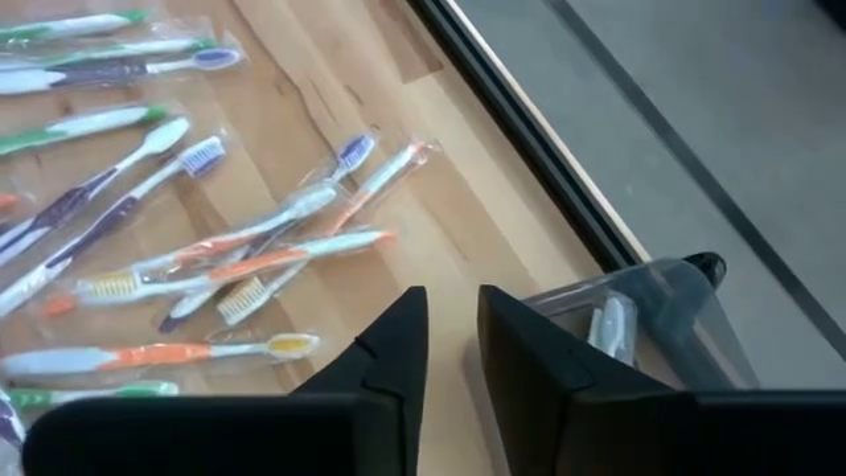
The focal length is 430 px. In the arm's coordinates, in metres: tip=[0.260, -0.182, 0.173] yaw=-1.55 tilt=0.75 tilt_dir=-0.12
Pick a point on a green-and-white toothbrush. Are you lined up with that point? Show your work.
Green-and-white toothbrush: at (95, 24)
Spot straight below the gripper: (401, 370)
Gap right in the image: about -0.233 m
Gap up in the image: about 0.239 m
Image right, in the arm's axes = (cos(yaw), sin(yaw)) = (cos(-1.55), sin(-1.55)) = (0.021, -1.000)
Image up, in the arm's axes = (-sin(yaw), cos(yaw)) = (1.000, 0.021)
Move = gap right * image right + gap up * image up = -0.233 * (0.021, -1.000) + 0.239 * (1.000, 0.021) = (0.234, 0.238) m
Target = tip + move = (0.260, -0.182) + (0.234, 0.238) = (0.494, 0.056) m
Distance to move = sqrt(0.234^2 + 0.238^2) = 0.334 m
Lined up (within 0.02 m)? 0.334 >= 0.02, so no
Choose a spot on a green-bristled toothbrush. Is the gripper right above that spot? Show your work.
Green-bristled toothbrush: at (86, 124)
Spot straight below the gripper: (401, 370)
Gap right in the image: about -0.218 m
Gap up in the image: about 0.154 m
Image right, in the arm's axes = (cos(yaw), sin(yaw)) = (cos(-1.55), sin(-1.55)) = (0.021, -1.000)
Image up, in the arm's axes = (-sin(yaw), cos(yaw)) = (1.000, 0.021)
Move = gap right * image right + gap up * image up = -0.218 * (0.021, -1.000) + 0.154 * (1.000, 0.021) = (0.149, 0.221) m
Target = tip + move = (0.260, -0.182) + (0.149, 0.221) = (0.409, 0.039) m
Distance to move = sqrt(0.149^2 + 0.221^2) = 0.267 m
Lined up (within 0.02 m)? 0.267 >= 0.02, so no
